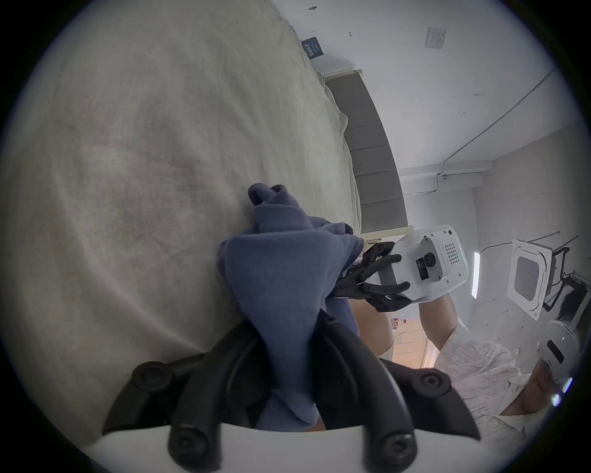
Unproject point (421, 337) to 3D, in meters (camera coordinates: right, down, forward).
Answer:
(3.772, 3.018, 3.778)

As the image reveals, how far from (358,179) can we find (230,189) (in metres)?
0.946

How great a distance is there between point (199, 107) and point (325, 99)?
808 mm

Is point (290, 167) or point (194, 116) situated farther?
point (290, 167)

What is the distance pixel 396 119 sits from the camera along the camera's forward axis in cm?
159.5

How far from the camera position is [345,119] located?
2.817 feet

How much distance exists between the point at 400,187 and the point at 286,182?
3.023ft

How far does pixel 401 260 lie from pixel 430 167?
548.7 cm

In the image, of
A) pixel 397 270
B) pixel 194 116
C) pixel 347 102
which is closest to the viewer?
pixel 194 116

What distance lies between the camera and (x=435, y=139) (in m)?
2.065

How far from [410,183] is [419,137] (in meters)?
2.943

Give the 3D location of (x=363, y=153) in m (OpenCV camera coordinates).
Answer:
(0.384, -0.476, 0.881)

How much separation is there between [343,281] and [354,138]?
0.987m

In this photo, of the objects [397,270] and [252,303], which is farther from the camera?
[397,270]

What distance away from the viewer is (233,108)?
0.301 ft

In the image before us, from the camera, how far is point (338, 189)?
1.864 feet

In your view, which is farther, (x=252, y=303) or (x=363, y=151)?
(x=363, y=151)

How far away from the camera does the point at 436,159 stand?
3.212 metres

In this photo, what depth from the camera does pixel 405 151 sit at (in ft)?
8.852

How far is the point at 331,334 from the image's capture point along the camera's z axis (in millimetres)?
71

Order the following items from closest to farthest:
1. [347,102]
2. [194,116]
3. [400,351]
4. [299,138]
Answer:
[194,116]
[299,138]
[347,102]
[400,351]

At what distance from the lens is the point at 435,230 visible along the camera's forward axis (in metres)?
0.190

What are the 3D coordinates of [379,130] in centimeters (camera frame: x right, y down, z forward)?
(49.5, -63.3, 83.6)
